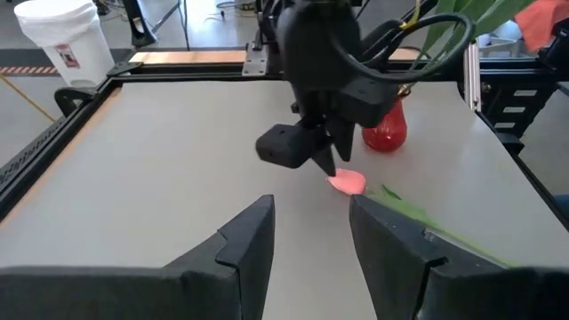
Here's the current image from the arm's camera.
Q1. How far back from the lens is point <330, 264>?
A1. 31.6 cm

Q2. From where the camera stands, is point <294, 236> or point <469, 136> closer?
A2. Point <294, 236>

Q3. Along the viewing direction, how far away is point <201, 221>?
A3. 36.0 cm

Q4. How far off is point <53, 89> from whoever took this picture?
A4. 223.1 cm

